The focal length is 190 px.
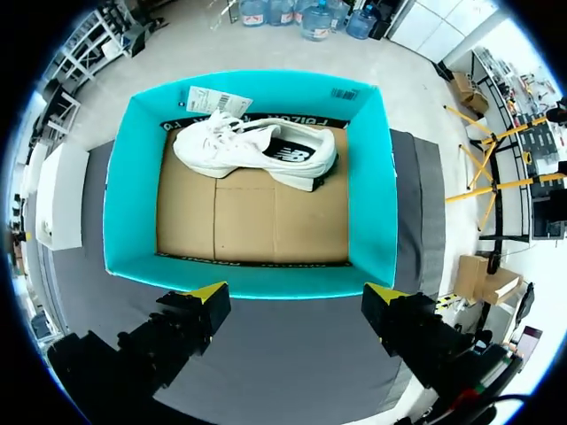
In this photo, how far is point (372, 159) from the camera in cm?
24.6

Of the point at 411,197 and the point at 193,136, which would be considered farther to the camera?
the point at 411,197

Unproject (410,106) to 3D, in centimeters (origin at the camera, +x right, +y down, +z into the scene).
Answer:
(103.8, -101.4, 123.7)

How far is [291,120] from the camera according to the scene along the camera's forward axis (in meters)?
0.326

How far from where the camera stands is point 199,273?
0.226m

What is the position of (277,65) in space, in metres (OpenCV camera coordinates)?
(-0.155, -1.246, 1.133)

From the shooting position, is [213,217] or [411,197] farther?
[411,197]

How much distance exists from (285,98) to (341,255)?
0.958 ft

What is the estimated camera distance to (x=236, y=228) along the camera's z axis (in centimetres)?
32.5

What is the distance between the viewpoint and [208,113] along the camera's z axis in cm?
27.7

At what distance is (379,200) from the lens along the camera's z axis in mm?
232

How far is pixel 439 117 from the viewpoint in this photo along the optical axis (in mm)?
1278

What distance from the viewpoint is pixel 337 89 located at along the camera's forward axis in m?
0.222

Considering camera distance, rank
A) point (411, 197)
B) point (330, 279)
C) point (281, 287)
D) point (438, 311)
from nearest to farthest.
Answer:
point (281, 287) < point (330, 279) < point (411, 197) < point (438, 311)

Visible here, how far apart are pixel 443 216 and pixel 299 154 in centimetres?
40.6

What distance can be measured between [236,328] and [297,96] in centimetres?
44.6

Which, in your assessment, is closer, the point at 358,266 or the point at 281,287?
the point at 281,287

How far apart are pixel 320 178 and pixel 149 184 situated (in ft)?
1.093

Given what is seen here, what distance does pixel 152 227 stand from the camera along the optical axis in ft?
0.953

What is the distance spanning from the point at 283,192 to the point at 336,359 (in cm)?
40.1

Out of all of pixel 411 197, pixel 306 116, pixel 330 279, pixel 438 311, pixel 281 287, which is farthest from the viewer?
pixel 438 311

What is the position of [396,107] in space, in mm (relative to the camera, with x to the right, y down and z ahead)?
(851, -942, 1217)

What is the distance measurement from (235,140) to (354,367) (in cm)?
55.5
